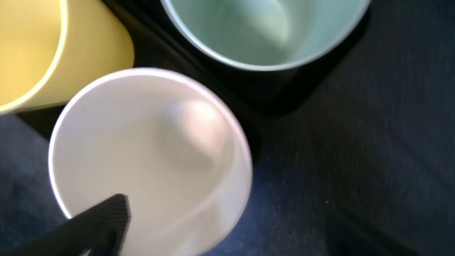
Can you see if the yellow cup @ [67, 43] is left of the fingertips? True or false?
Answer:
true
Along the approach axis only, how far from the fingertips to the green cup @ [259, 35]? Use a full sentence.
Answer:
The remaining forward travel before the fingers are even with the green cup @ [259, 35] is 0.094 meters.
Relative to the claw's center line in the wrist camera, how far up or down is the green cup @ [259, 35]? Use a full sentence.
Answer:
On the wrist cam picture, the green cup @ [259, 35] is away from where the fingers aim, vertically, by 0.056 meters up.
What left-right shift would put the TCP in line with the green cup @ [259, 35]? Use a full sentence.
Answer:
With respect to the gripper tips, the lateral displacement of the green cup @ [259, 35] is 0.020 meters right.
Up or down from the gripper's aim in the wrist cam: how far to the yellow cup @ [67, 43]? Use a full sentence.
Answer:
The up/down move of the end effector in its own frame that lines it up with the yellow cup @ [67, 43] is 0.063 meters up.
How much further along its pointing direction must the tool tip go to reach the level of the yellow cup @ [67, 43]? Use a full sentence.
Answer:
Projected onto the approach axis, the distance from the fingertips to the yellow cup @ [67, 43] comes to 0.009 meters.
